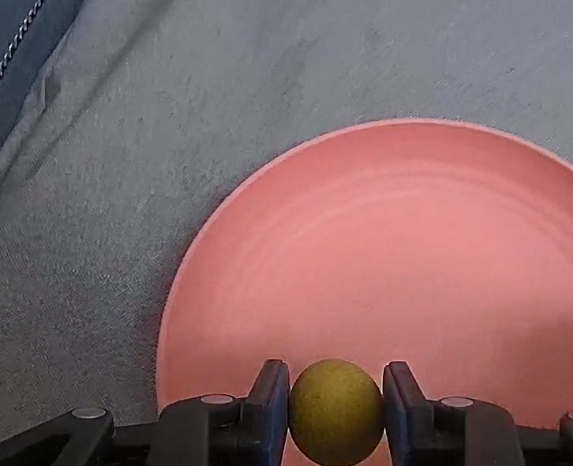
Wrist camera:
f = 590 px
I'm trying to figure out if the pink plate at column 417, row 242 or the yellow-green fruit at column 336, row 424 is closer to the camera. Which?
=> the yellow-green fruit
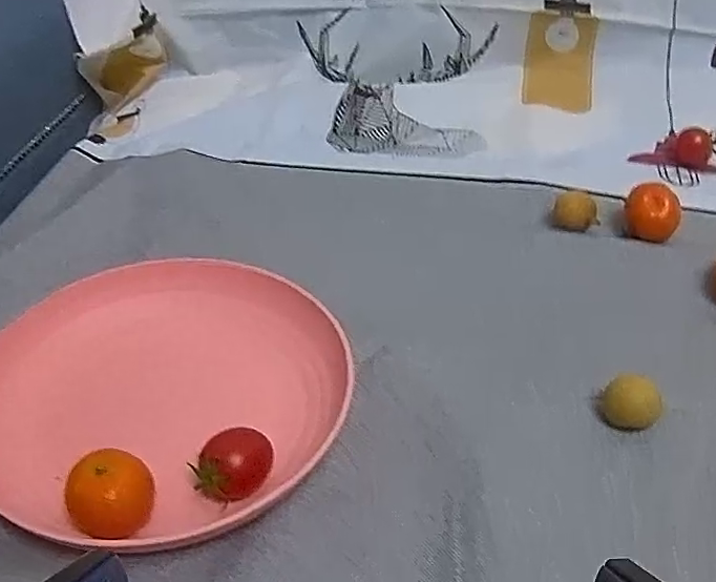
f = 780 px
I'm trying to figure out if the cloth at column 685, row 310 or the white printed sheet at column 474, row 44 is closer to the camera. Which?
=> the cloth
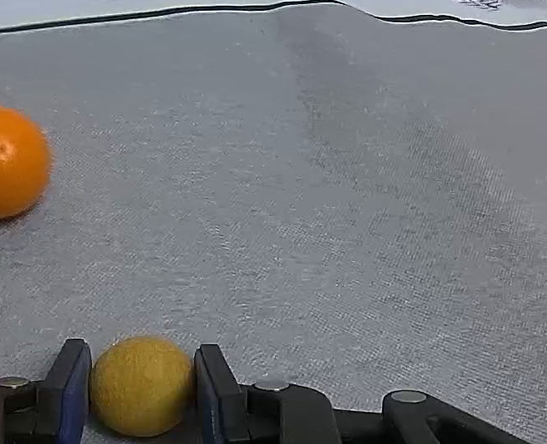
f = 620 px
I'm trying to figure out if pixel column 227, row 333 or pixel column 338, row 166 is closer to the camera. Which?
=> pixel column 227, row 333
